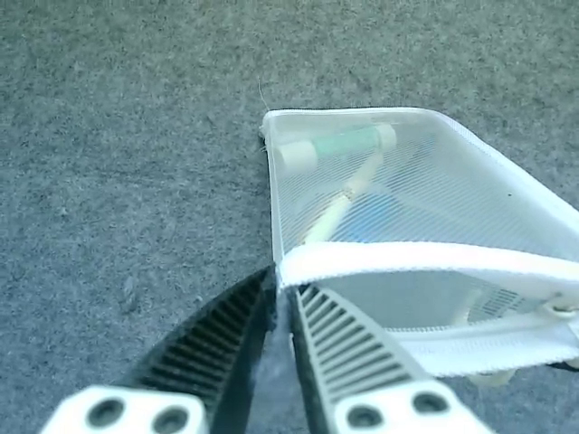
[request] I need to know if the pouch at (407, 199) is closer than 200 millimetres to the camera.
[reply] no
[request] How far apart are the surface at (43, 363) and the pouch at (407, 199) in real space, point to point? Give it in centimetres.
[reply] 27.5 centimetres
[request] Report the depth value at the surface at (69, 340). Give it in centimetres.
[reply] 28.8 centimetres
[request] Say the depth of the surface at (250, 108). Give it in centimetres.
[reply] 30.7 centimetres
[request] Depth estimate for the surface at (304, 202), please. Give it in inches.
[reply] 11.2 inches
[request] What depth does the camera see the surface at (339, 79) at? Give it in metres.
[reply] 0.308 metres
